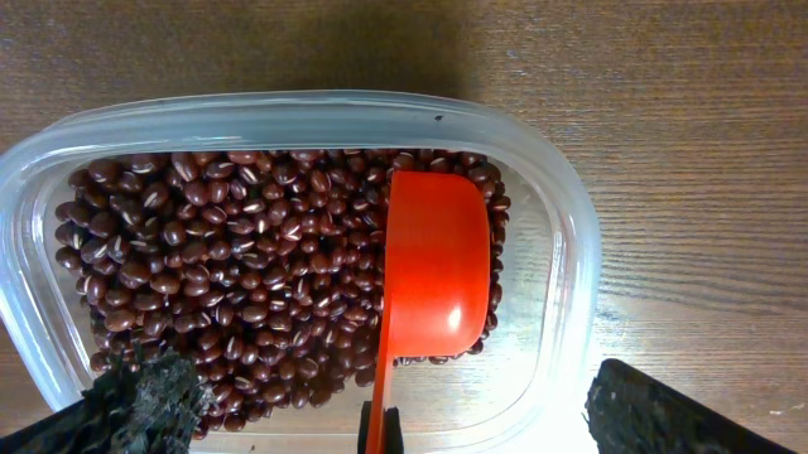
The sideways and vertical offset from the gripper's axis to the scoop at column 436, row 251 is 1.0 cm right and 1.9 cm up.
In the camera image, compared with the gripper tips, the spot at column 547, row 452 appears lower.
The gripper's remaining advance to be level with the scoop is 2.5 cm.
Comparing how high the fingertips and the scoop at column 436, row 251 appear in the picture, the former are lower.
